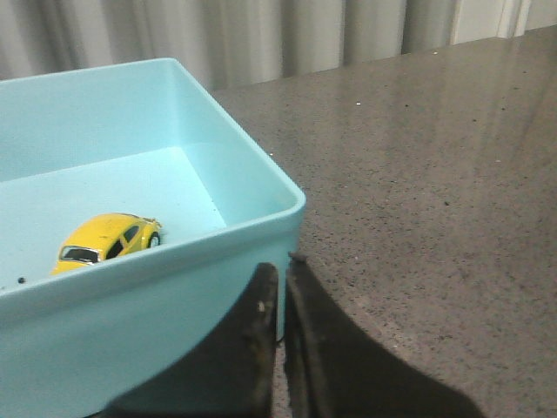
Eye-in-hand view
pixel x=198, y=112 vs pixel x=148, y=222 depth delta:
6.0 cm
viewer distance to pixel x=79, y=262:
26.5 cm
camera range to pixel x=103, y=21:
54.5 cm
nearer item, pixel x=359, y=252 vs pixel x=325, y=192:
pixel x=359, y=252
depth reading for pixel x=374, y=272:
31.5 cm
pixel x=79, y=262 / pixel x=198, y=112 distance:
16.4 cm
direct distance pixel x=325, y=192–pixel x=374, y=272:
11.2 cm
